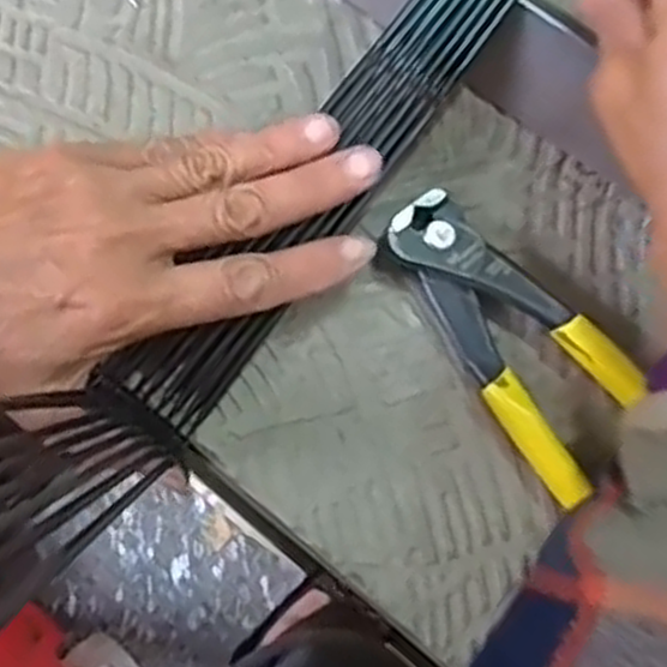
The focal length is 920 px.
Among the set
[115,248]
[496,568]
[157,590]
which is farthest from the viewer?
[157,590]

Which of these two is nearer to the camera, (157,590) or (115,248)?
(115,248)

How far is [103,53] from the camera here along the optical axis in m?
0.32

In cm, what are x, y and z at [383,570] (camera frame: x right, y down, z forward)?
(1.4, 7.2, 29.9)

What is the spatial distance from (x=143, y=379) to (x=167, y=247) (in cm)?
4.5

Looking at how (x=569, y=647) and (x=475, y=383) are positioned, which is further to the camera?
(x=475, y=383)

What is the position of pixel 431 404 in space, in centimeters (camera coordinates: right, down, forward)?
(3.1, 2.2, 31.3)

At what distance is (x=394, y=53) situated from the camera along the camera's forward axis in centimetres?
31.6

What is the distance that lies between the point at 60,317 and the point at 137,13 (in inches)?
5.01

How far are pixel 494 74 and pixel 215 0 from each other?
0.11m

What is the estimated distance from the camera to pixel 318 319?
0.31 metres

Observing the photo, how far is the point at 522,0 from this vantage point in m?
0.32

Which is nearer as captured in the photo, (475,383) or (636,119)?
(636,119)

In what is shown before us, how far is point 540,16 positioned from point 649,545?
0.18m

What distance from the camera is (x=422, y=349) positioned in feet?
1.04

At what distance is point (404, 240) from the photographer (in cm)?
30.9

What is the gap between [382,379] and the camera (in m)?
0.31

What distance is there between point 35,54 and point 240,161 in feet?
0.30

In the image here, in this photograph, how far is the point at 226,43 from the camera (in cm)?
32.9

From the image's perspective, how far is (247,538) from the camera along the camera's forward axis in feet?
3.52

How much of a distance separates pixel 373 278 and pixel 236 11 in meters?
0.11

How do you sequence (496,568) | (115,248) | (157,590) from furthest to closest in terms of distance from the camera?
(157,590) → (496,568) → (115,248)

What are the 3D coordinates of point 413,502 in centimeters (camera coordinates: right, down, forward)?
(2.4, 5.2, 30.6)
